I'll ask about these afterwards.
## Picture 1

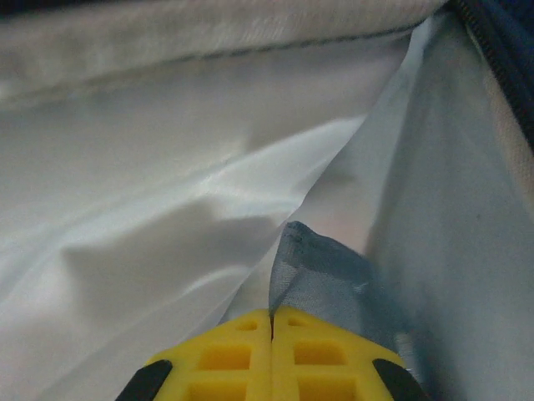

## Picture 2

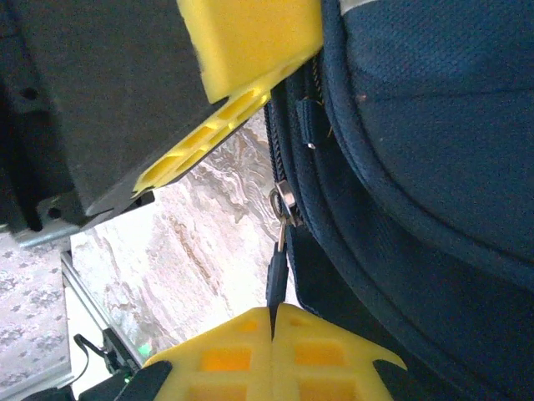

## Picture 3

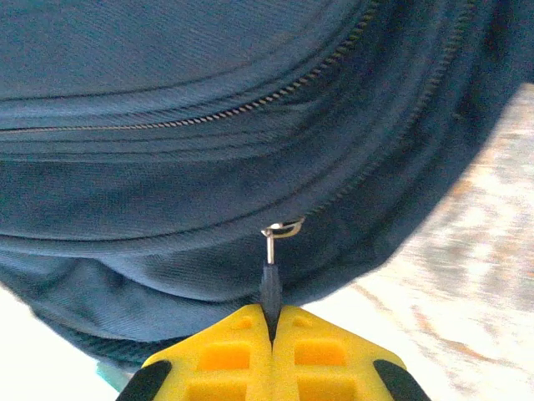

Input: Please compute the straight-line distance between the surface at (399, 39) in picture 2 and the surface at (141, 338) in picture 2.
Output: 44.1 centimeters
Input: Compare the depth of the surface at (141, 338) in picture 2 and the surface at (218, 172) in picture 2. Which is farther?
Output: the surface at (141, 338) in picture 2
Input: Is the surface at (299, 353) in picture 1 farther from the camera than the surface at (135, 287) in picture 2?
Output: nope
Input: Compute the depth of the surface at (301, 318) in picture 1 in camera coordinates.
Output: 8.3 centimeters
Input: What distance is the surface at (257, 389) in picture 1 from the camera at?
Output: 5.5 centimeters
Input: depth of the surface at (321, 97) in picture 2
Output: 8.2 centimeters
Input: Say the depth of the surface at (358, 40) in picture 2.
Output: 7.1 centimeters
